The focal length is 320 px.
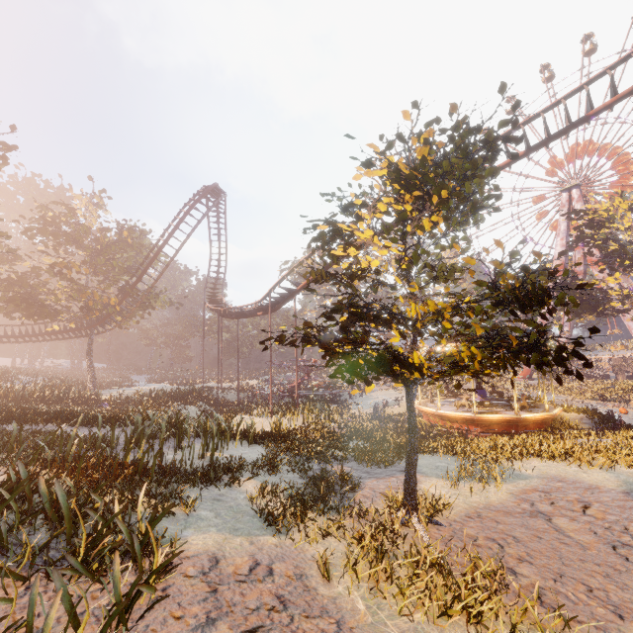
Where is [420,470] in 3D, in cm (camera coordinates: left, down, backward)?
(-306, 451, -928)

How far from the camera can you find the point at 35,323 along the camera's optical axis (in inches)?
1409

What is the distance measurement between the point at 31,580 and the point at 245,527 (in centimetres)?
292

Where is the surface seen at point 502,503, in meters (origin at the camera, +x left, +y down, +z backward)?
(-4.20, 4.22, -7.13)

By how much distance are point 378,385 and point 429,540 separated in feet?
137

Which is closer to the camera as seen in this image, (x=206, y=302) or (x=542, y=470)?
(x=542, y=470)

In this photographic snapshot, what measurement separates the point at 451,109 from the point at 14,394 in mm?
29688

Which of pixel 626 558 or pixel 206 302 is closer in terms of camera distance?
pixel 626 558

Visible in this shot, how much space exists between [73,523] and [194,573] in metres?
2.35

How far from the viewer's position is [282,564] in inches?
181

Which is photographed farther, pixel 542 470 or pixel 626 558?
pixel 542 470

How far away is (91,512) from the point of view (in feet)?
15.0

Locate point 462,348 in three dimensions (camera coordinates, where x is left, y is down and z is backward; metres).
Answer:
(-2.07, 0.46, -4.49)

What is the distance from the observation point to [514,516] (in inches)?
259

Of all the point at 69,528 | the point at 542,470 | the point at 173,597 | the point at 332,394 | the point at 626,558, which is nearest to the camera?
the point at 173,597

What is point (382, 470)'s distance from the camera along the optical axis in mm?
9344

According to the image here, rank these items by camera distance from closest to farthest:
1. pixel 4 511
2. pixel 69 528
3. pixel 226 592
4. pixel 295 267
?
pixel 226 592 → pixel 69 528 → pixel 4 511 → pixel 295 267

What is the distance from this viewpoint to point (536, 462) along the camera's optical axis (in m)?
9.64

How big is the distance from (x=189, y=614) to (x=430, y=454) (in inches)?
357

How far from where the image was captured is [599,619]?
4.00m

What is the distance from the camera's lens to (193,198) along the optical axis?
31109mm

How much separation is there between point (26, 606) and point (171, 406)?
2365 cm

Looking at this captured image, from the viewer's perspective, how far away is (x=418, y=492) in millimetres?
7840
